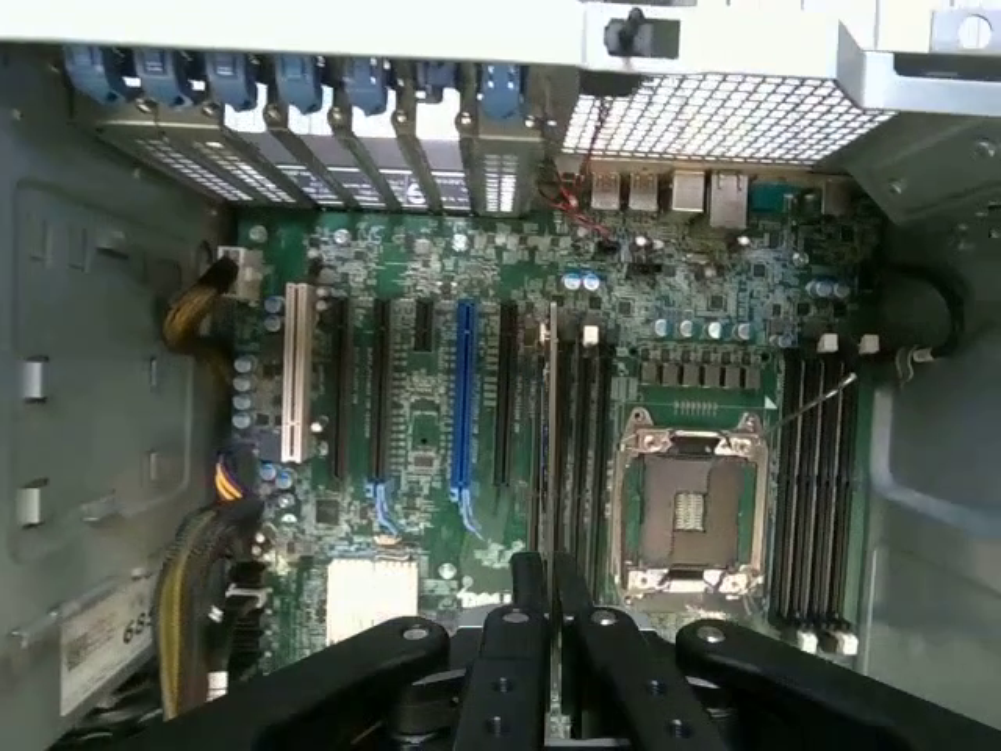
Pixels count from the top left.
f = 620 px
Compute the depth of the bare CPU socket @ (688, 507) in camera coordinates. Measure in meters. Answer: ~0.310 meters
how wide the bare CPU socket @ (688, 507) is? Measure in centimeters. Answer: ~7.8 centimeters
